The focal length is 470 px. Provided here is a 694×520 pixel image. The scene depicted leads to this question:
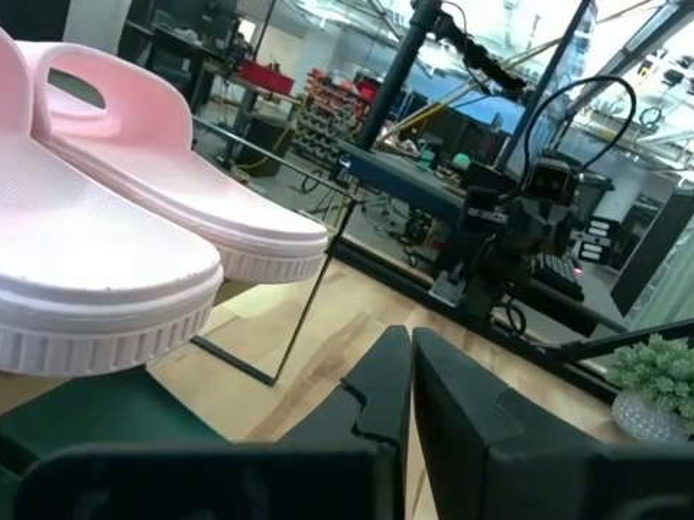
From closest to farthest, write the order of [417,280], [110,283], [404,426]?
[404,426]
[110,283]
[417,280]

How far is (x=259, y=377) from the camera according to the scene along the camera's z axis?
0.422m

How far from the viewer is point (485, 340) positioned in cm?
72.4

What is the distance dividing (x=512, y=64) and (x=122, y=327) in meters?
1.336

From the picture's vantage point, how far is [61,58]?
8.42 inches

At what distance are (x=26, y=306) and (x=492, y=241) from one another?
691 mm

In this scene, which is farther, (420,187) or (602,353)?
(420,187)

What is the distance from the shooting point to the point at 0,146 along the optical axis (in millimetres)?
186

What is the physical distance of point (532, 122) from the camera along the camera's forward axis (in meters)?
1.019

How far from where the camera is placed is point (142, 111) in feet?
0.878

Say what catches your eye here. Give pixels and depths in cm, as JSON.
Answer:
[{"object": "pink slides", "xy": [61, 217], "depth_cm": 15.6}]

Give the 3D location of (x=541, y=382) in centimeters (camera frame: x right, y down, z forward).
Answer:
(28.1, 17.6, 65.9)

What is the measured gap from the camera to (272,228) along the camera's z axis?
0.671 feet

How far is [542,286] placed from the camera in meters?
0.967

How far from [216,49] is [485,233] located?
17.718ft

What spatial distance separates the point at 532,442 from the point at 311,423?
0.028 m

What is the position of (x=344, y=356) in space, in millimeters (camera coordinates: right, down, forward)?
(-2, 106, 514)

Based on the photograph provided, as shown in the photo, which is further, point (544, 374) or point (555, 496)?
point (544, 374)
